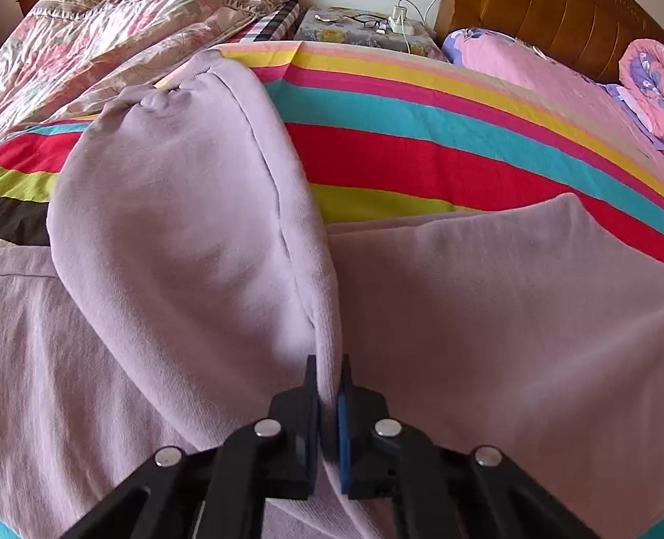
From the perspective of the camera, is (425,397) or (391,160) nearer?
(425,397)

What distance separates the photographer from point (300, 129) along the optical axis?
0.242m

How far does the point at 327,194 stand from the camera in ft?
0.690

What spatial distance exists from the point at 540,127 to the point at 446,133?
0.163m

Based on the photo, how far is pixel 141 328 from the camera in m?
0.124

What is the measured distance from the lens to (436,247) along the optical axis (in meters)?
0.168

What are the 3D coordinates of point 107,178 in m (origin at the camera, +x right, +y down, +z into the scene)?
(-0.157, -0.066, 0.180)

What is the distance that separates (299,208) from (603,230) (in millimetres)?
259

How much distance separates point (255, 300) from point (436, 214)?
0.134 meters

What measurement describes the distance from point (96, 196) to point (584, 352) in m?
0.323

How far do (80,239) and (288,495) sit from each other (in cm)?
17.2

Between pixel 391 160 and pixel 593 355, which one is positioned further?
pixel 391 160

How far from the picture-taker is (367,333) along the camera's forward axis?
14.4cm

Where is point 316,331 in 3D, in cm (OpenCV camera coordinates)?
(-0.6, 2.2, 11.5)

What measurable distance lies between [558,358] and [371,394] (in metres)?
0.128

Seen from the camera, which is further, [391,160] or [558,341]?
[391,160]

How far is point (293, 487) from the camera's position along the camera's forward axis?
64 mm

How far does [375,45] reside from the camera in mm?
885

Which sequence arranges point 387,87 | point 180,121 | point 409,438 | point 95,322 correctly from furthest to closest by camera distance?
point 387,87 → point 180,121 → point 95,322 → point 409,438

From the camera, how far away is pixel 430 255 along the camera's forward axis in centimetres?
16.4

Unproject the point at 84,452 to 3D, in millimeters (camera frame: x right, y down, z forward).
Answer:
(-130, 93, 110)

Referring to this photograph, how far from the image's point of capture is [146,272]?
14.4cm

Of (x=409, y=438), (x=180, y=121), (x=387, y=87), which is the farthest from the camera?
(x=387, y=87)
